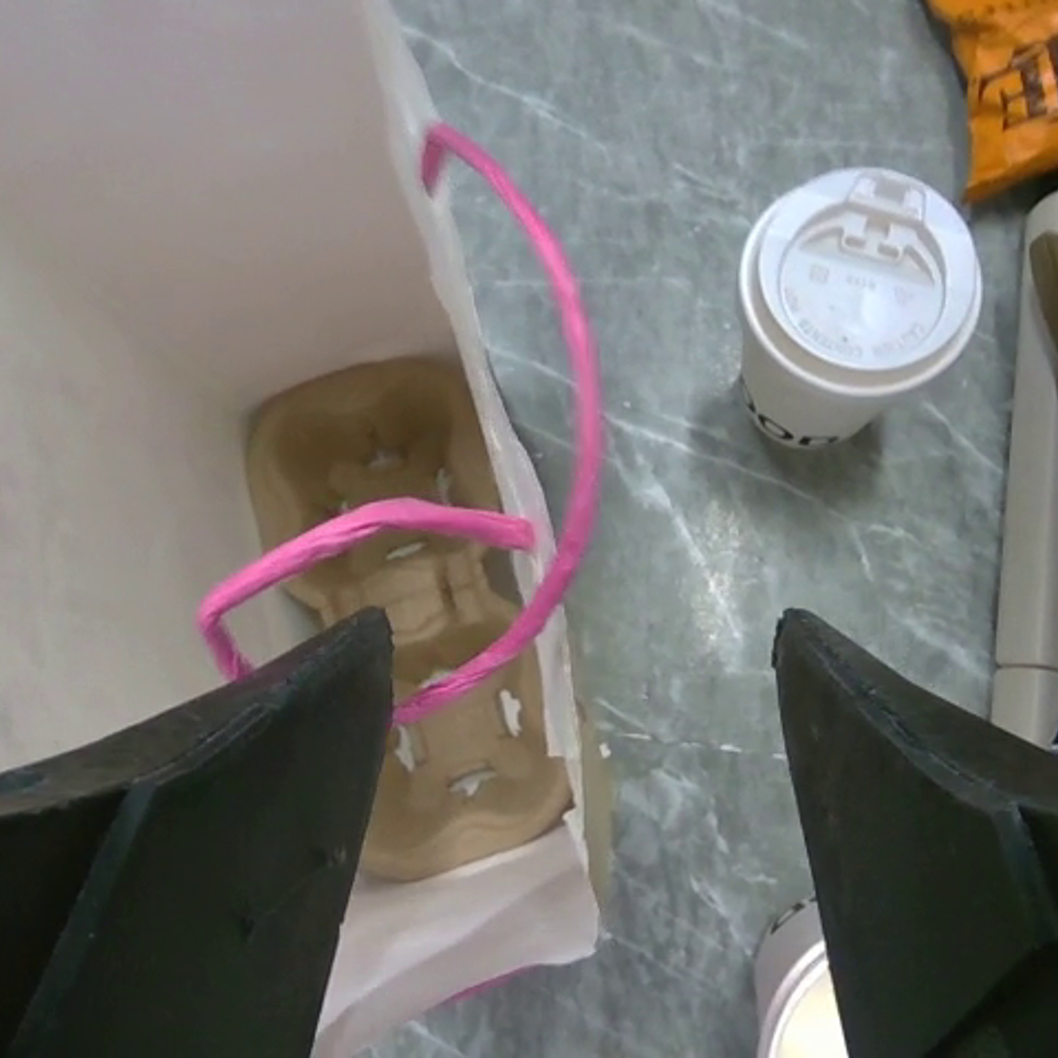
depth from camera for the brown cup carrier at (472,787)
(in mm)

387 millimeters

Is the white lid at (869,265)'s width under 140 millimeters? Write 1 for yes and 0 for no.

1

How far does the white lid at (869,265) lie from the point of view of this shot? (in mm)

312 millimeters

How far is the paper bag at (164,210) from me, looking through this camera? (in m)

0.248 meters

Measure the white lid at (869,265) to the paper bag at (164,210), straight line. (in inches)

9.1 inches

